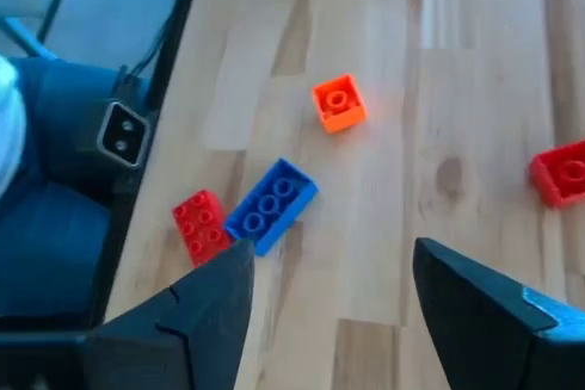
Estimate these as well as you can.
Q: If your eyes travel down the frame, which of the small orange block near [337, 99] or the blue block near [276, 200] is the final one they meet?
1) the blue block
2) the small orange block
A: 1
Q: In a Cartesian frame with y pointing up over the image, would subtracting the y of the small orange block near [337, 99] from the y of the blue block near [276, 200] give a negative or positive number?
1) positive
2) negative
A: 2
